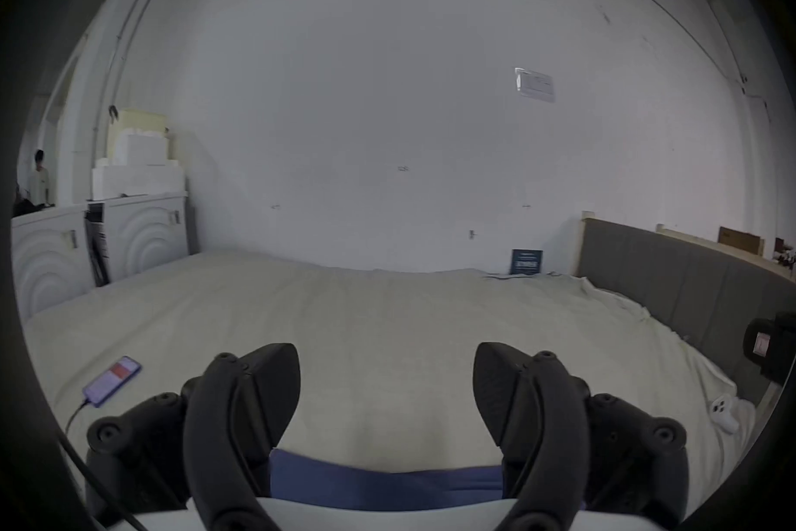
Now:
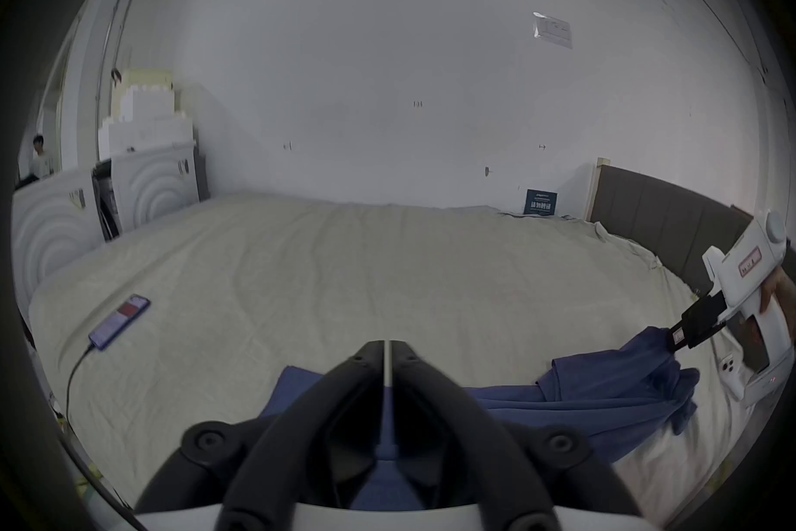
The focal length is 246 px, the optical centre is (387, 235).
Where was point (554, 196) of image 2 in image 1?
[539, 253]
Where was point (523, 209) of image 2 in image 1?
[509, 269]
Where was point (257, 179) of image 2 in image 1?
[246, 236]
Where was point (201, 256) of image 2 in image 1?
[189, 322]
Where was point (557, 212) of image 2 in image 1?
[543, 270]
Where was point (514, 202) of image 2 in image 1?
[499, 263]
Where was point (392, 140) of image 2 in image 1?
[378, 205]
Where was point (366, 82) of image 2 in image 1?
[354, 146]
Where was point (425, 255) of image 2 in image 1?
[407, 331]
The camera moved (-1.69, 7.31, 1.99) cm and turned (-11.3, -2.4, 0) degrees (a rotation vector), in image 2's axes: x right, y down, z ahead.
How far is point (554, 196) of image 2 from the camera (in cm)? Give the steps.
In image 1: (539, 253)
Lens distortion: too large to triangulate
Depth ≈ 104.6 cm
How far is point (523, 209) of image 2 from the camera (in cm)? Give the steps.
In image 1: (509, 269)
Lens distortion: too large to triangulate
Depth ≈ 109.6 cm
